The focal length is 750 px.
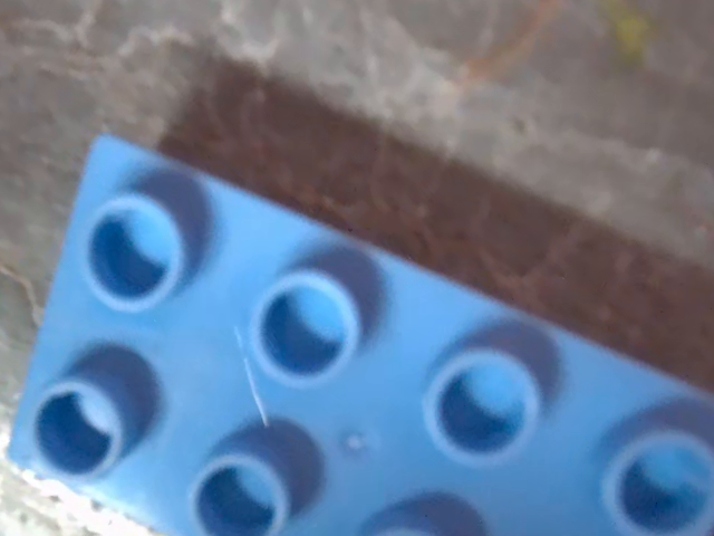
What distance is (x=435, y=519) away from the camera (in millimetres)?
68

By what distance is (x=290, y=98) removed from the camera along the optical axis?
86 millimetres

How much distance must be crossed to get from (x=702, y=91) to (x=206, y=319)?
2.17 inches

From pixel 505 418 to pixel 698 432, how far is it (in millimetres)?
16

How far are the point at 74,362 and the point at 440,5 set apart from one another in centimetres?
5.1

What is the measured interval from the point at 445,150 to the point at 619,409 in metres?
0.032

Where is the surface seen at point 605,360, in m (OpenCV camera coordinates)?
(0.021, 0.008, 0.068)

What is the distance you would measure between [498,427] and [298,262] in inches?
0.88

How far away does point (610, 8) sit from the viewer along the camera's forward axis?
0.085m

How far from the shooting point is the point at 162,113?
0.086m

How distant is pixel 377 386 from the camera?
0.224ft

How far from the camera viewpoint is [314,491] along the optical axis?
6.8 centimetres

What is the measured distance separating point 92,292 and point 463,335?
1.32 inches

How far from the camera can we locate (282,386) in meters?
0.068

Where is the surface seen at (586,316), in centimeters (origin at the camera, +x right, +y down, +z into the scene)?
(2.5, 0.6, 8.7)

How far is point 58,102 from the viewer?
8.7 cm

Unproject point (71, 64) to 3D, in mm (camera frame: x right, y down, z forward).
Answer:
(-32, -21, 86)

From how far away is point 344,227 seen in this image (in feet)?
0.284
